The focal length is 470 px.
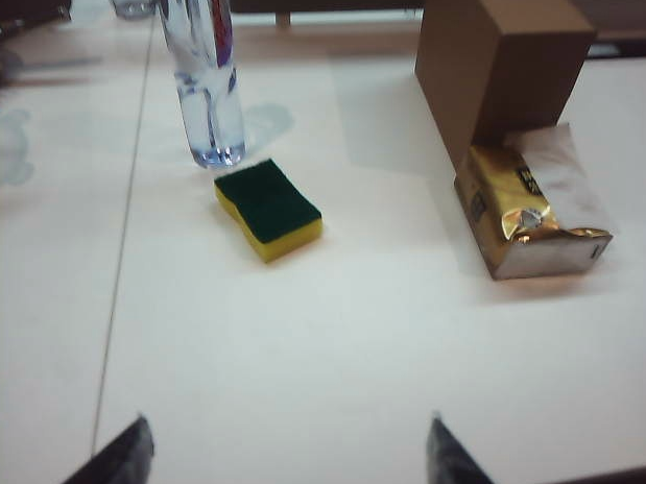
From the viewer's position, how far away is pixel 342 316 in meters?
0.428

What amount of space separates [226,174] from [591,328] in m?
0.383

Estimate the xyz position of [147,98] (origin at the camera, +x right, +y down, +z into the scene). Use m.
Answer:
(-0.229, -0.188, 0.630)

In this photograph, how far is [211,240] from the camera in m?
0.481

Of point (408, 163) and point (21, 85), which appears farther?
point (21, 85)

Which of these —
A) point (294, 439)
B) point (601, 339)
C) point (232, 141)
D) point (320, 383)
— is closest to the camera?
point (294, 439)

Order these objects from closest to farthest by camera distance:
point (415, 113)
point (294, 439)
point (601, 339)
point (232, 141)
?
point (294, 439) → point (601, 339) → point (232, 141) → point (415, 113)

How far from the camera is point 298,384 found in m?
0.386

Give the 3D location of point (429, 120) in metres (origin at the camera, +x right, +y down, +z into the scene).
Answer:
(0.140, -0.160, 0.622)

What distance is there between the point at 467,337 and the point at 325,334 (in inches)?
4.96

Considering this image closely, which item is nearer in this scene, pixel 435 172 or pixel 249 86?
pixel 435 172

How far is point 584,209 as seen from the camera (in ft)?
1.475

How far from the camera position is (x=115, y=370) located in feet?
1.280

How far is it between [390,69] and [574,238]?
39.3 cm

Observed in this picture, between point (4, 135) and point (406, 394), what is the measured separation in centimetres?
54.6

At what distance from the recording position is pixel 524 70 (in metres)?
0.445

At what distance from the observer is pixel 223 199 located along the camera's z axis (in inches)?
19.32

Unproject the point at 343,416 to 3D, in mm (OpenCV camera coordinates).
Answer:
(16, 137, 370)

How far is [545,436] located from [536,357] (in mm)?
68

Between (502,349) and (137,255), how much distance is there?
35.2 centimetres

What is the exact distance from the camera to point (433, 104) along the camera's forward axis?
0.618 metres

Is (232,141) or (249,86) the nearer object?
(232,141)

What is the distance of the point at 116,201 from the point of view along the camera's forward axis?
0.511 meters
